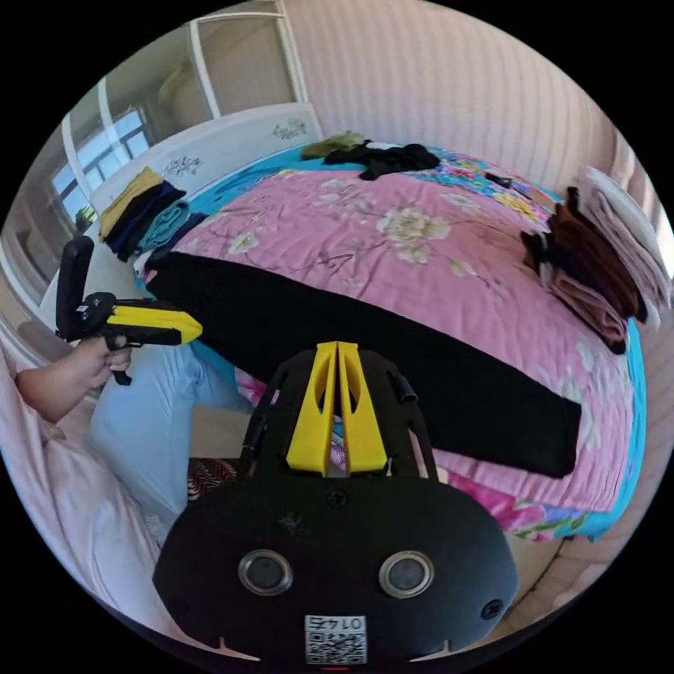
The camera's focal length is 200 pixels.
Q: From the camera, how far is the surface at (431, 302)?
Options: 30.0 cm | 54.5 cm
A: 30.0 cm
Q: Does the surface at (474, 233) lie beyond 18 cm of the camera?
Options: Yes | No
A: Yes
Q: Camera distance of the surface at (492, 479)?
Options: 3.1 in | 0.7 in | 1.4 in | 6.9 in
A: 6.9 in
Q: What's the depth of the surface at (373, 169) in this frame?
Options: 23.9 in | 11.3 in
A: 23.9 in
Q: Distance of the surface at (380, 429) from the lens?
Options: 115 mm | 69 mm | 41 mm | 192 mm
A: 69 mm
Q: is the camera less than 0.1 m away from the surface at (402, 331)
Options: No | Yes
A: No
